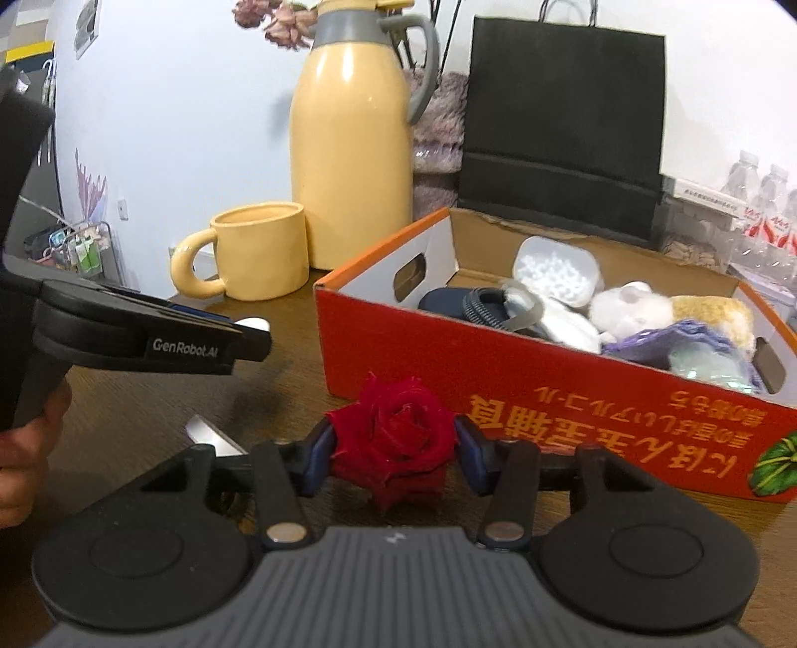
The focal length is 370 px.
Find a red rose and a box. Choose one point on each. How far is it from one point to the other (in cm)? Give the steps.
Red rose: at (397, 437), depth ≈ 12.0 cm
Box: at (701, 437), depth ≈ 12.8 cm
Gap in the image plane ≈ 14.6 cm
Depth gap = 12.8 - 12.0 = 0.8 cm
Straight-line distance = sqrt(gap in the image plane^2 + depth gap^2) = sqrt(14.6^2 + 0.8^2) = 14.6 cm
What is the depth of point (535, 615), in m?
0.036
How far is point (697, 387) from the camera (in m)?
0.119
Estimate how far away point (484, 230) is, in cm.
35.5
